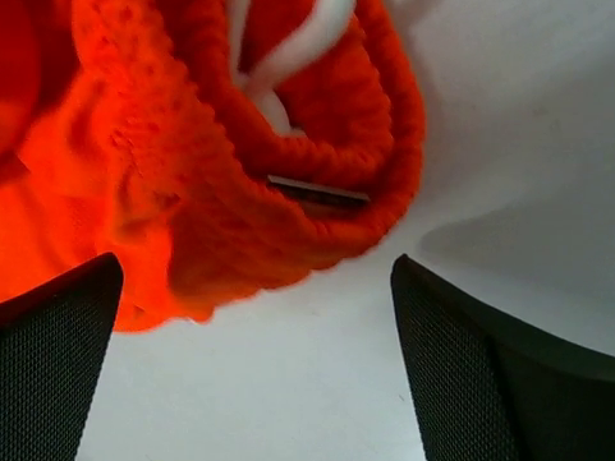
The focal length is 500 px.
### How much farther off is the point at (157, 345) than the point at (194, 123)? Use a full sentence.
The front-to-back separation from the point at (194, 123) back to the point at (157, 345) is 0.168 m.

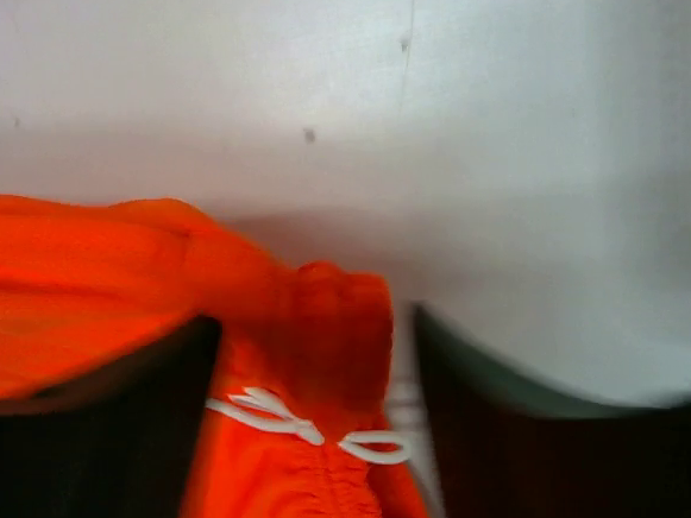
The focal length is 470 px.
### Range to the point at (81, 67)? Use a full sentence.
From where the picture was taken, the point at (81, 67) is about 0.293 m away.

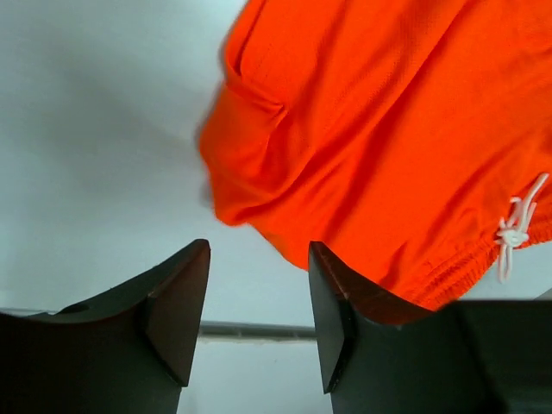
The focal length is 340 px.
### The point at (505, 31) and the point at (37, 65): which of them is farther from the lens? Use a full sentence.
Of the point at (505, 31) and the point at (37, 65), the camera is farther from the point at (505, 31).

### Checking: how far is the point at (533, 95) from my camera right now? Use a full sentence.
The point at (533, 95) lies at roughly 0.261 m from the camera.

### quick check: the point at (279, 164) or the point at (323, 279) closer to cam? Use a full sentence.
Of the point at (323, 279) and the point at (279, 164), the one nearer the lens is the point at (323, 279).

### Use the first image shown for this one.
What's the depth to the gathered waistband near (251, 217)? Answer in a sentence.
The distance from the camera to the gathered waistband near (251, 217) comes out to 0.113 m.

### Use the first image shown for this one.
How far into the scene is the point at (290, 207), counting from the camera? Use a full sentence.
In camera coordinates, the point at (290, 207) has a depth of 0.113 m.

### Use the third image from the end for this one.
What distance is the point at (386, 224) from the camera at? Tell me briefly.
The point at (386, 224) sits 0.127 m from the camera.

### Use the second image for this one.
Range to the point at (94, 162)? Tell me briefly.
The point at (94, 162) sits 0.306 m from the camera.

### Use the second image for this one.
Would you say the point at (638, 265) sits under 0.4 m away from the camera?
Yes.

